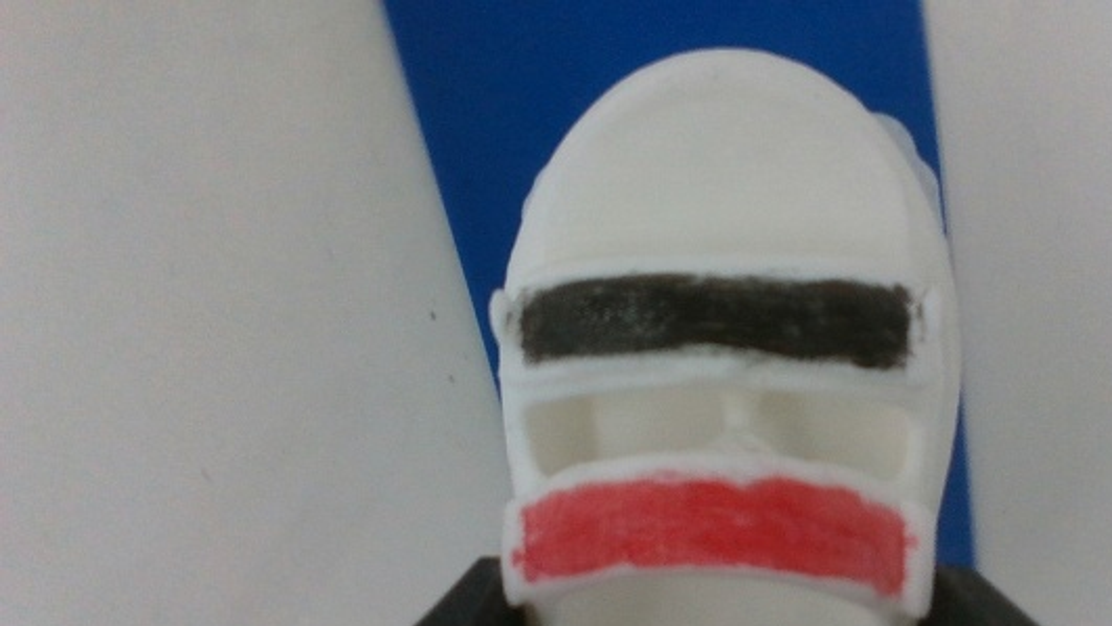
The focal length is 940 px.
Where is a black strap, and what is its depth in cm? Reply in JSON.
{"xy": [715, 321], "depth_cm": 9.5}
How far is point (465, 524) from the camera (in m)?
0.191
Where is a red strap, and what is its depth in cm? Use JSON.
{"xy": [713, 532], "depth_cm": 9.0}
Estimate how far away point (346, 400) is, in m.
0.181
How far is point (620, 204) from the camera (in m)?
0.102
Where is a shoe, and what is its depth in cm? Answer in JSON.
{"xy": [721, 419], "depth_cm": 9.5}
